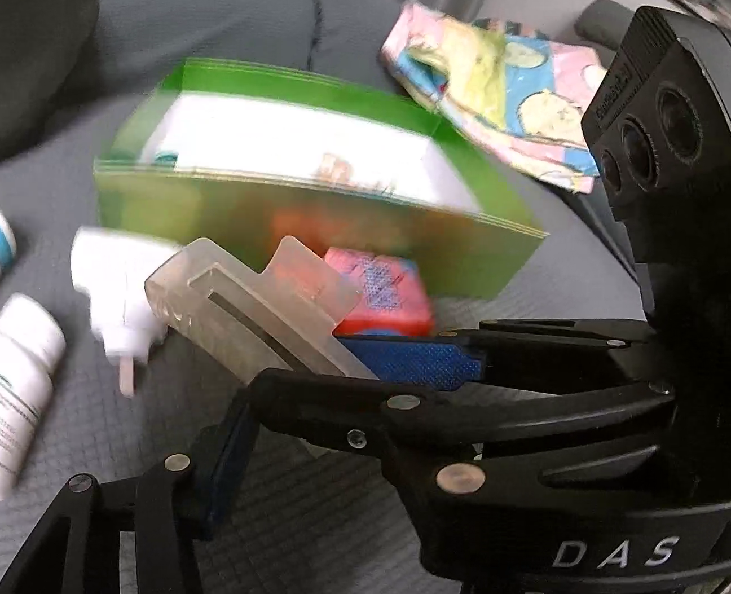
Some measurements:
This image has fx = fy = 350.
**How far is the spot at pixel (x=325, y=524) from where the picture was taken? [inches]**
The spot at pixel (x=325, y=524) sits about 4.9 in away.

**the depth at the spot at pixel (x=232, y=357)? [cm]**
About 10.5 cm.

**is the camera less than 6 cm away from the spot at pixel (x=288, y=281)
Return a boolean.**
False

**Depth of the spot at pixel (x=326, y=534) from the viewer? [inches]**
Estimated at 4.8 in.

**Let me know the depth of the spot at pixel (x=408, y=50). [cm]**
Close to 50.8 cm.

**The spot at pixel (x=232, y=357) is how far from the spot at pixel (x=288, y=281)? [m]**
The distance is about 0.037 m.

